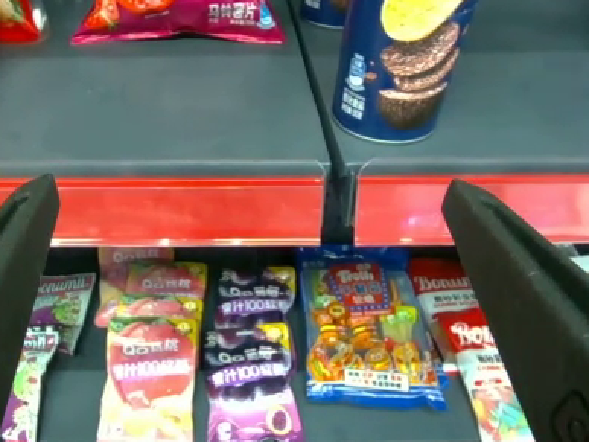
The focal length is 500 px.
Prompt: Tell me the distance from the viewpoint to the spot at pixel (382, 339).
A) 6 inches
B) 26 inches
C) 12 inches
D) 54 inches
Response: B) 26 inches

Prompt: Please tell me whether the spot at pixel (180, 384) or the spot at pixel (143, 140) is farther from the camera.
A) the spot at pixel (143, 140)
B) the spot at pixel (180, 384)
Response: B) the spot at pixel (180, 384)

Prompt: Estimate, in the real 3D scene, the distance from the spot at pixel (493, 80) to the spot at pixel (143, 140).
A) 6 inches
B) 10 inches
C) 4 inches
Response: B) 10 inches

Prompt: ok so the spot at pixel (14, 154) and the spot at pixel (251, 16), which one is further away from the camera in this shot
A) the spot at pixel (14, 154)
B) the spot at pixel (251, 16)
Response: B) the spot at pixel (251, 16)

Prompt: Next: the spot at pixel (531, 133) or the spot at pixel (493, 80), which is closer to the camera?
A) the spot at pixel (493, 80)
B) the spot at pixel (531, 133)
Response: B) the spot at pixel (531, 133)

